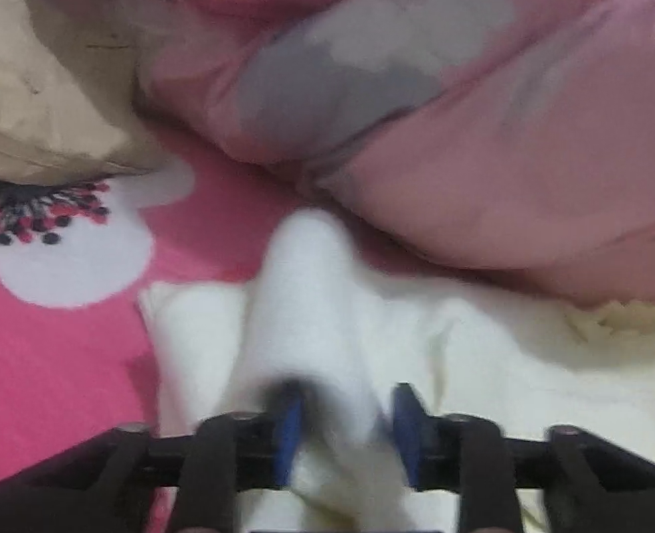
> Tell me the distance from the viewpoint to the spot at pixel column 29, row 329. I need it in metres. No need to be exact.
0.21 m
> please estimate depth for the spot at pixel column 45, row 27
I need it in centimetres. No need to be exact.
35 cm
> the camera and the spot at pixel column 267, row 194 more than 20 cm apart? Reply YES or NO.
YES
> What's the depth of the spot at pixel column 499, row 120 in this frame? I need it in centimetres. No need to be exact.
26 cm
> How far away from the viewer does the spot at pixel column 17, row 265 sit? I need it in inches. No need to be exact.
10 in
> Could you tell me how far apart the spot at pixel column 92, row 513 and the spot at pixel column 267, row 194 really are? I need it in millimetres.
371 mm
